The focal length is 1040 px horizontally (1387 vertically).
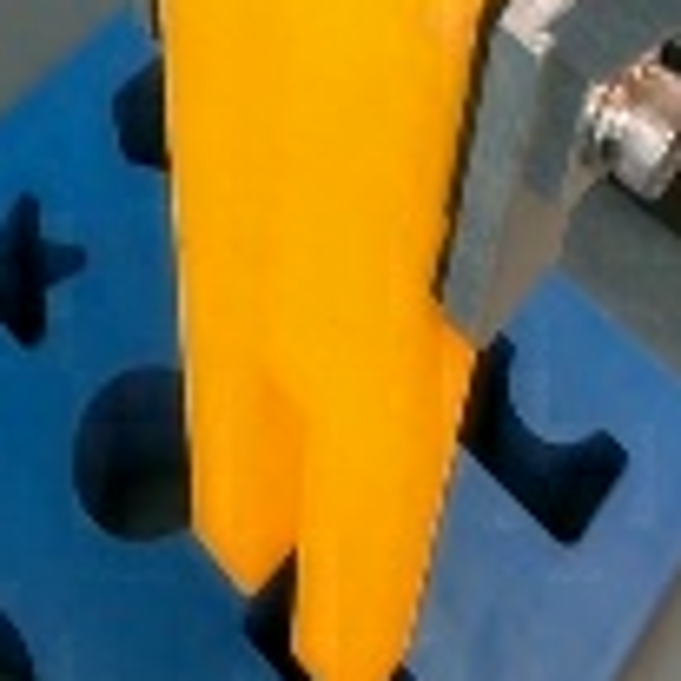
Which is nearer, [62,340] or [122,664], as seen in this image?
[122,664]

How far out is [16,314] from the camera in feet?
1.102

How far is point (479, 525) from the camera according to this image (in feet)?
0.916

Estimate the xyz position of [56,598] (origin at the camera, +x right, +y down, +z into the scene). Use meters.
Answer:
(-0.074, 0.050, 0.263)

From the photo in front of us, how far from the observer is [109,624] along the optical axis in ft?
0.856

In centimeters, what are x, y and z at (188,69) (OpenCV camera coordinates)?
(-2.3, -3.0, 15.2)

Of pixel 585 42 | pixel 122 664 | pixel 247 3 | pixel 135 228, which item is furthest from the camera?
pixel 135 228

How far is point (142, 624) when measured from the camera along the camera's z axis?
262mm

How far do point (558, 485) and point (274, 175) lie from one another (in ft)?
0.586

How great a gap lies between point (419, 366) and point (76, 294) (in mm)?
177

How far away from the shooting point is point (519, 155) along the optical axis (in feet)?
0.377

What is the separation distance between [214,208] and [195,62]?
21mm

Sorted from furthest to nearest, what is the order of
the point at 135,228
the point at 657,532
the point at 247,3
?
1. the point at 135,228
2. the point at 657,532
3. the point at 247,3

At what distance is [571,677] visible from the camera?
10.35 inches

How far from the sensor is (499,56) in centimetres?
11.1

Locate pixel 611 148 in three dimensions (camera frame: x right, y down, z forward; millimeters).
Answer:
(29, -16, 116)

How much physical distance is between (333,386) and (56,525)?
0.436ft

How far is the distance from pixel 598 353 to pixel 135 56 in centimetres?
16.7

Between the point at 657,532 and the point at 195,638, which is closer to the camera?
the point at 195,638

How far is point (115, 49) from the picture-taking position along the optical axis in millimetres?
347

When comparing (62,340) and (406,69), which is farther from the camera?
(62,340)

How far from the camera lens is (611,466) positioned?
300mm

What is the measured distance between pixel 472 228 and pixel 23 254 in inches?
9.25
